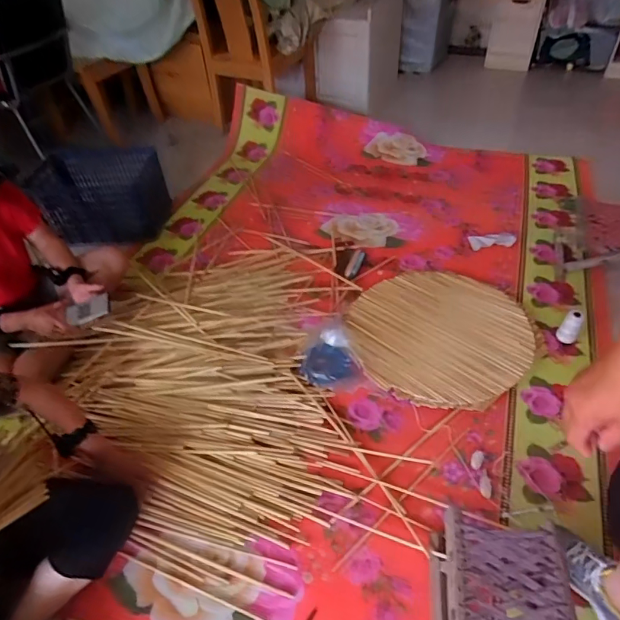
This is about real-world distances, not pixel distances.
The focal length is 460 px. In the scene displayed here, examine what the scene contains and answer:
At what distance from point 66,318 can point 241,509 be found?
74.6 cm

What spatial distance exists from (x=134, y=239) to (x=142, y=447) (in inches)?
35.38

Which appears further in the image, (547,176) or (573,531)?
(547,176)

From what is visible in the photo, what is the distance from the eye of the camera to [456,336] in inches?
53.06

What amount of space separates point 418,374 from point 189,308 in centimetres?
73.7

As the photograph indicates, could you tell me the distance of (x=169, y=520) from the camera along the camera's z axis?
3.587ft

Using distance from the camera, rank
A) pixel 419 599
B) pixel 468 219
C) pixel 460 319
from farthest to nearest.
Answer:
pixel 468 219 → pixel 460 319 → pixel 419 599

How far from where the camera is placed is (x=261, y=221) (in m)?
1.825

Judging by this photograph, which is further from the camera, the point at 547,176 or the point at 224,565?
the point at 547,176

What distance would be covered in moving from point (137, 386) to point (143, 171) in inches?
35.80

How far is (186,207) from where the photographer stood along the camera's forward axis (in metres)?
1.876

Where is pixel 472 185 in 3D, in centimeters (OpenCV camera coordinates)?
(65.1, -50.1, 182.9)

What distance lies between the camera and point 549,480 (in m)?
1.116

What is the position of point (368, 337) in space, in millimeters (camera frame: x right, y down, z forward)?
(176, 83, 1374)

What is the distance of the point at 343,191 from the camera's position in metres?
1.912

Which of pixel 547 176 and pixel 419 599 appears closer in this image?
pixel 419 599

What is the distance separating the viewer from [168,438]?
1215mm

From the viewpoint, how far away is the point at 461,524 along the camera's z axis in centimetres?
91.4

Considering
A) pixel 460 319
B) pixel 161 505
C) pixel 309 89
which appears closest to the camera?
pixel 161 505

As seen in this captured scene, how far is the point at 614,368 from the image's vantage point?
443 millimetres

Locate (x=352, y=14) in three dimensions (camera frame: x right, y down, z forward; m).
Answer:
(0.181, -1.242, 1.913)

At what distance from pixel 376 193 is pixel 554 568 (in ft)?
4.677

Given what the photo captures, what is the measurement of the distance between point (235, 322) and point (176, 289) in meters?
0.265
